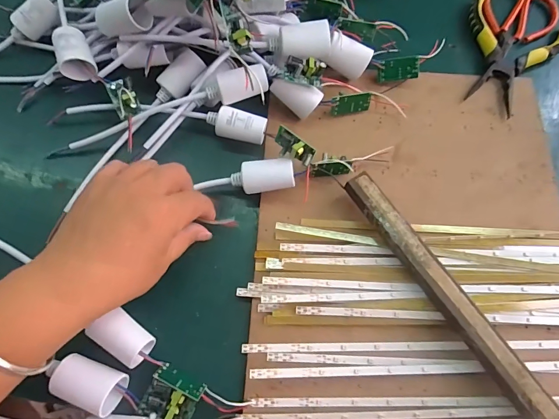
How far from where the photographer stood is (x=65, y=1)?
14.13 inches

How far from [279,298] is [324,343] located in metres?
0.048

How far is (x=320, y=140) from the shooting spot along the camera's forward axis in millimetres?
341

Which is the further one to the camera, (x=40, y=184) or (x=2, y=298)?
(x=40, y=184)

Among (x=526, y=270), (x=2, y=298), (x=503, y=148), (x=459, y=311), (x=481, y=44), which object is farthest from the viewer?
(x=481, y=44)

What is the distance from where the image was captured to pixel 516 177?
33.3 cm

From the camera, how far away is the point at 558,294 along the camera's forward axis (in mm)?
283

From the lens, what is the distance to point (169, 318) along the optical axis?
284mm

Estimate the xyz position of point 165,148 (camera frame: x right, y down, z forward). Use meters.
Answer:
(-0.103, -0.056, 0.332)

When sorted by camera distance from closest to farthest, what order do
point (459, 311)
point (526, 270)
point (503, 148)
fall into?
point (459, 311) → point (526, 270) → point (503, 148)

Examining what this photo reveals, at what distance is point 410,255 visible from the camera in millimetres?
280

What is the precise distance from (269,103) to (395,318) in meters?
0.221

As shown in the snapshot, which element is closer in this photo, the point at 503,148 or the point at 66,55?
the point at 66,55

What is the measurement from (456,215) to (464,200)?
18 millimetres

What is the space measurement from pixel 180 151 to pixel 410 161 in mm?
211

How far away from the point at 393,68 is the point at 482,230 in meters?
0.172

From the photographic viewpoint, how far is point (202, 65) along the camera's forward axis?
337 millimetres

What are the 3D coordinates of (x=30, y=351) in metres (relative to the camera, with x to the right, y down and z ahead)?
(-0.139, 0.079, 0.205)

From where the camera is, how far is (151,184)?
24.8 cm

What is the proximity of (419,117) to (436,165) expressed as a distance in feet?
0.172

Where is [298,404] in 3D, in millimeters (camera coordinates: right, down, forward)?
(14, 139, 263)

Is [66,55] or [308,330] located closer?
[308,330]

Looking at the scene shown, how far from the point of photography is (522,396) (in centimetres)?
24.6
